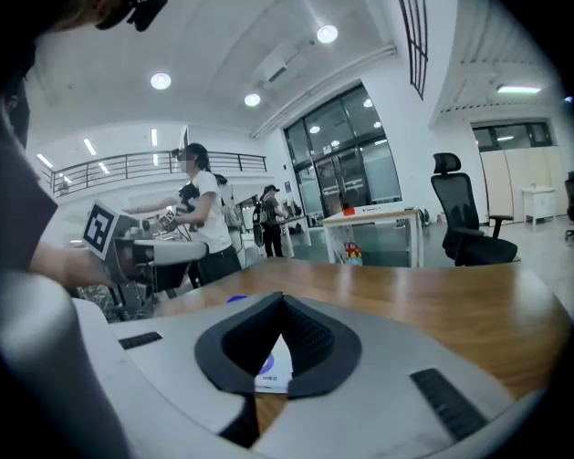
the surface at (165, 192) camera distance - 309.7 centimeters
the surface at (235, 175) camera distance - 455.4 centimeters
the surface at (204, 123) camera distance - 371.2 centimeters
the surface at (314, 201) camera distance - 507.2 centimeters
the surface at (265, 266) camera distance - 65.4 centimeters
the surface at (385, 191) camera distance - 338.4 centimeters
